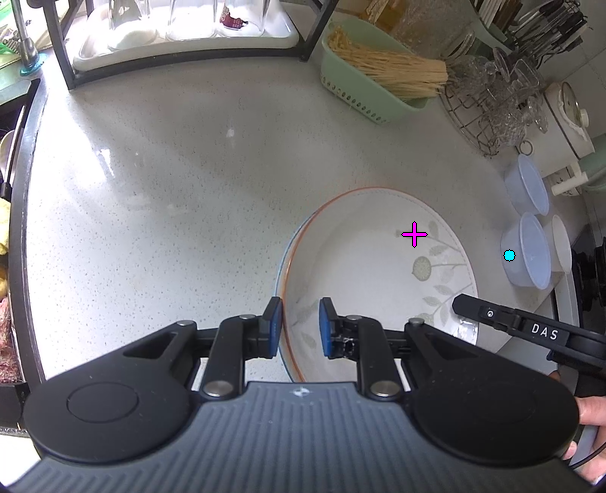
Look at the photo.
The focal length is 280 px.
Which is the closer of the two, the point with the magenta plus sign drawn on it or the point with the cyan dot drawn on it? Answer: the point with the magenta plus sign drawn on it
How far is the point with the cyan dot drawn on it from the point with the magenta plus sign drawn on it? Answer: ~228 millimetres
